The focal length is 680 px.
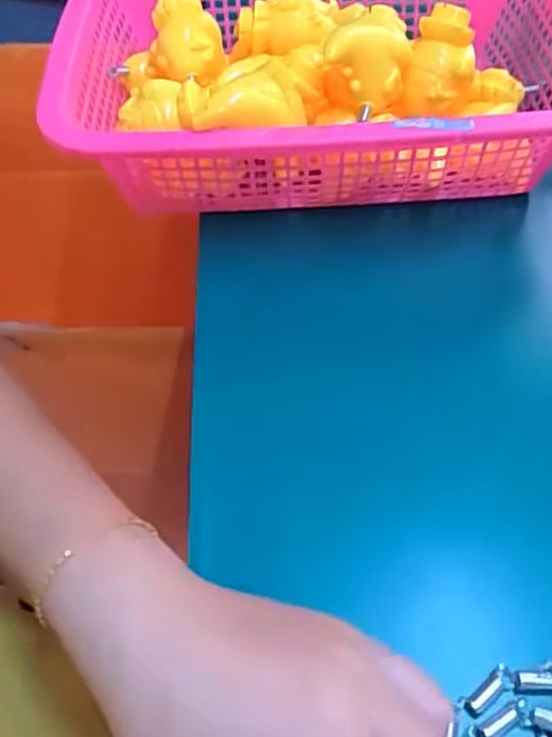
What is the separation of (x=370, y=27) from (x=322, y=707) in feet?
1.109

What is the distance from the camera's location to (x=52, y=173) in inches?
34.15

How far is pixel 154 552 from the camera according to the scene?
287mm

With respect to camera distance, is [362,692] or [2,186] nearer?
[362,692]

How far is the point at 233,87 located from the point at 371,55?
0.267ft

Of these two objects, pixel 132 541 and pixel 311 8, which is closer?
pixel 132 541

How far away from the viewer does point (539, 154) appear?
404mm

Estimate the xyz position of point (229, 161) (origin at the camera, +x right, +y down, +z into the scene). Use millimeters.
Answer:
(-28, -123, 389)

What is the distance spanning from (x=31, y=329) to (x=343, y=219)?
0.760 ft

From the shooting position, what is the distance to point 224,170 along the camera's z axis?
0.397m

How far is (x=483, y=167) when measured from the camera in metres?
0.404

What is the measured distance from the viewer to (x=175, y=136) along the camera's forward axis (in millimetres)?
360

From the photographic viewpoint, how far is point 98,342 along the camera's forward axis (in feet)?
1.600

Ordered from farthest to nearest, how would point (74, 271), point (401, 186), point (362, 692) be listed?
point (74, 271), point (401, 186), point (362, 692)

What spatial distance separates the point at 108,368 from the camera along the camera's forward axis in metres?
0.495

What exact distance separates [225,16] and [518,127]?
0.324 m

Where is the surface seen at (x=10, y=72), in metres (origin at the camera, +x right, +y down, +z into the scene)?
(-0.293, -0.327, 0.721)

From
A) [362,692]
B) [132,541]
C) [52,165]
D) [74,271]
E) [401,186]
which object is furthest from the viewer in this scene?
[74,271]

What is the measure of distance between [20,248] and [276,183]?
0.653m

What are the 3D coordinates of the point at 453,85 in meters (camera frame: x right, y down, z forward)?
(0.109, -0.174, 0.389)

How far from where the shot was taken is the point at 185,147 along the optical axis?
0.359m

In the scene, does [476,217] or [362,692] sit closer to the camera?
[362,692]

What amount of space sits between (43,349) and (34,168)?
46.5 cm
